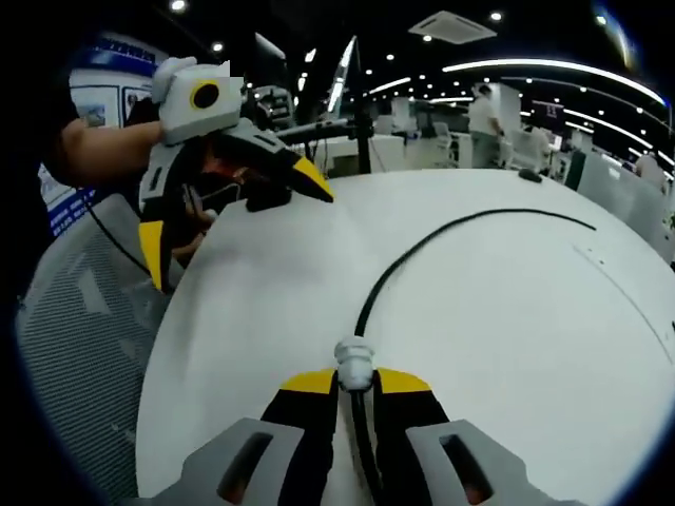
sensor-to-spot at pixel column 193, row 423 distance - 0.097 m
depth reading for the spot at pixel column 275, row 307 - 0.194 m
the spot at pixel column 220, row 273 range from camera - 0.247 m
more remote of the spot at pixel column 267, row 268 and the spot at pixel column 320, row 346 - The spot at pixel column 267, row 268
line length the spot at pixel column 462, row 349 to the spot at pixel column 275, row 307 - 0.160 m
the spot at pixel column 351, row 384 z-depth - 0.100 m
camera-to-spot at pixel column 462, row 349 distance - 0.137 m
